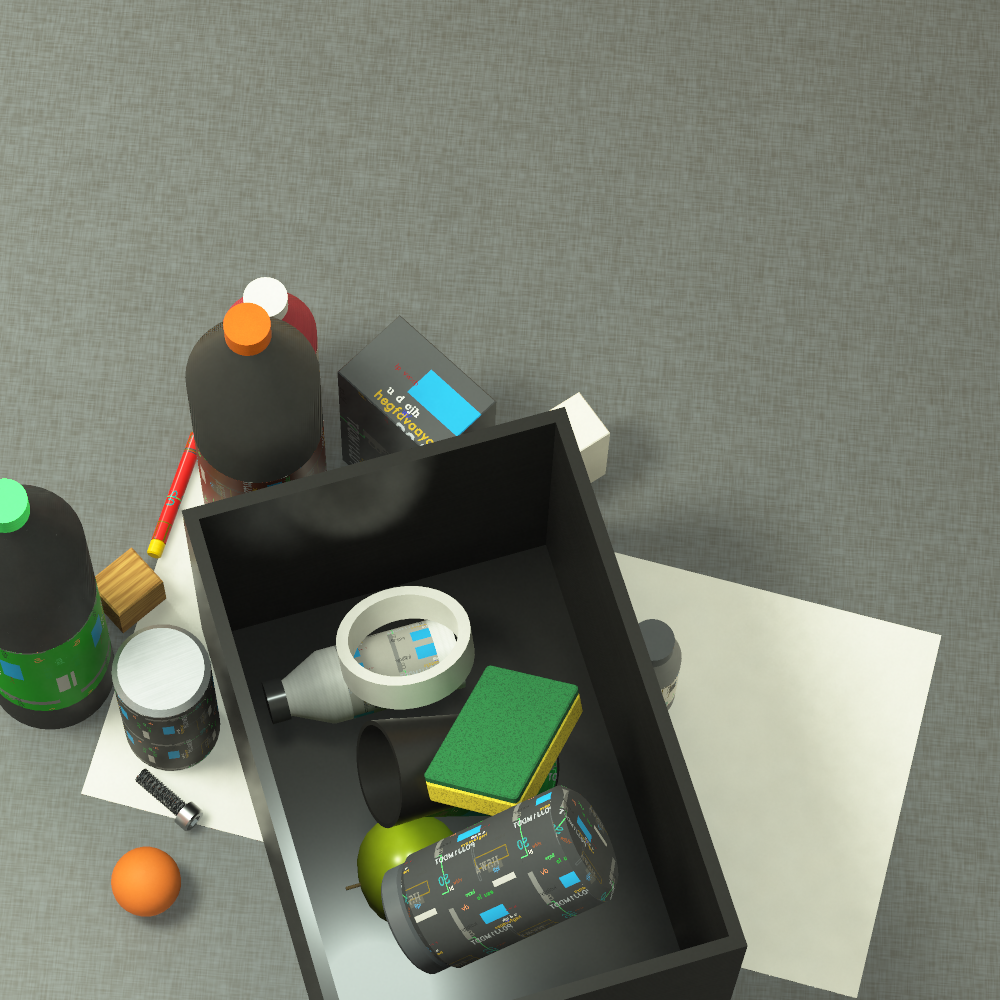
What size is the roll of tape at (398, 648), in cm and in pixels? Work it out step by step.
Real size ≈ 9.1 cm
Endpoints: (339, 661), (471, 633)
Size in the image = √((471 − 339)² + (661 − 633)²) = 135 px
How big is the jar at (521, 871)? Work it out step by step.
Real size ≈ 14.7 cm
Endpoints: (392, 931), (606, 832)
Size in the image = √((606 − 392)² + (931 − 832)²) = 236 px
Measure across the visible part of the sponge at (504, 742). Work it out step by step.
Real size ≈ 7.1 cm
Endpoints: (457, 717), (550, 768)
Size in the image = √((550 − 457)² + (768 − 717)²) = 106 px
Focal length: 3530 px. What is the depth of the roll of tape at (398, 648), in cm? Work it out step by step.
Depth = focal length × real size ÷ size in the image = 3530 × 9.1 ÷ 135 = 237.9 cm
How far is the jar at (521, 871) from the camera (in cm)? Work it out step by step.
Depth = focal length × real size ÷ size in the image = 3530 × 14.7 ÷ 236 = 219.9 cm
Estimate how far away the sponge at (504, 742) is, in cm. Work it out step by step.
Depth = focal length × real size ÷ size in the image = 3530 × 7.1 ÷ 106 = 236.4 cm
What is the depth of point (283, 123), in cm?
264.4
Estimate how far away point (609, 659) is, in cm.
236.2
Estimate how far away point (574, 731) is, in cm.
246.1
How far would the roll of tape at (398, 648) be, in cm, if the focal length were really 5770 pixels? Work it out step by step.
Depth = focal length × real size ÷ size in the image = 5770 × 9.1 ÷ 135 = 388.9 cm
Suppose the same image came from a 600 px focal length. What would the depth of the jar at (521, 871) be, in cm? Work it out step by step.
Depth = focal length × real size ÷ size in the image = 600 × 14.7 ÷ 236 = 37.4 cm
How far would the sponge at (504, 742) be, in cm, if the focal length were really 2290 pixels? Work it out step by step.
Depth = focal length × real size ÷ size in the image = 2290 × 7.1 ÷ 106 = 153.4 cm
